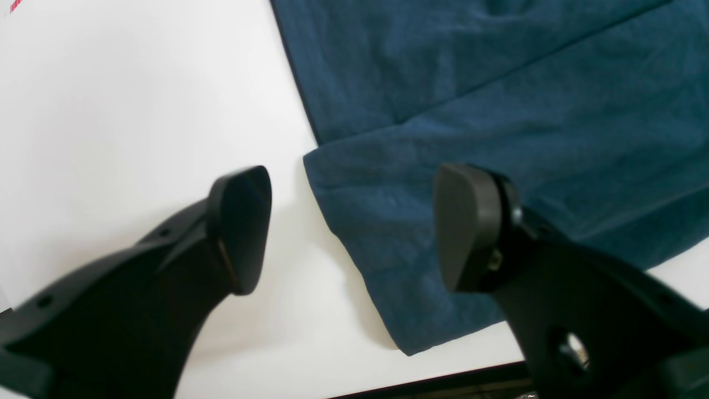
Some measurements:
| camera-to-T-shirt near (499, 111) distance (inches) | 6 |
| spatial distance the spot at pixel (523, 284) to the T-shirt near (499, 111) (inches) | 5 |
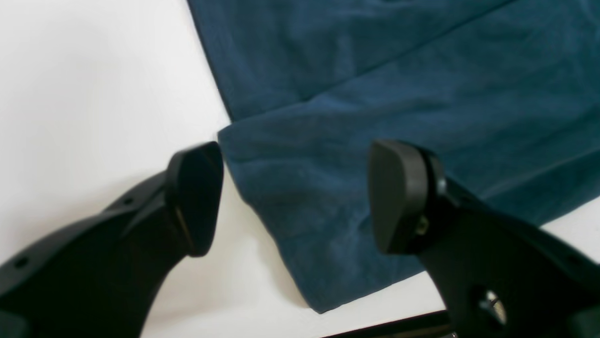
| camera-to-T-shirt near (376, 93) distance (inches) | 6 |
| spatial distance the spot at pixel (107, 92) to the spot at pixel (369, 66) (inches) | 7 |
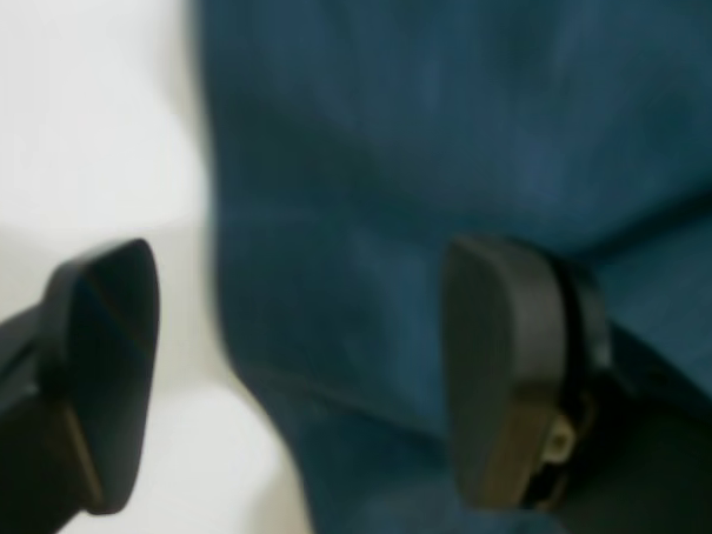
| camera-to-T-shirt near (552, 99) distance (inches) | 5 |
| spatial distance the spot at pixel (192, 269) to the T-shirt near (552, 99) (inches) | 3 |
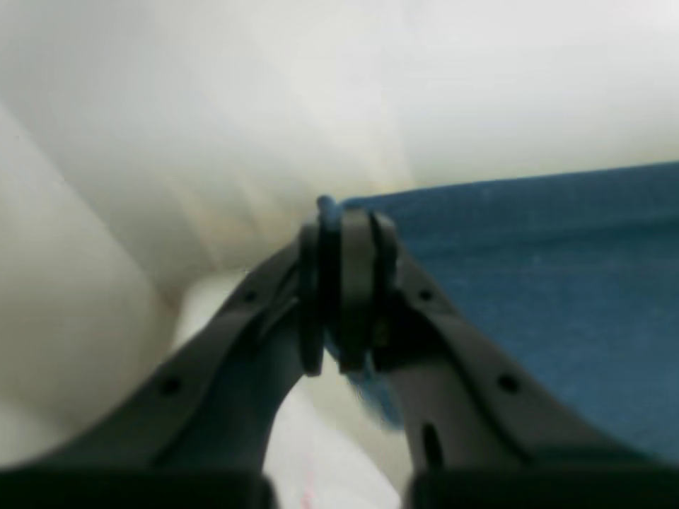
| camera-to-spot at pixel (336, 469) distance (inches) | 19 |
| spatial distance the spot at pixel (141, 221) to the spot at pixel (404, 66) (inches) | 19 |
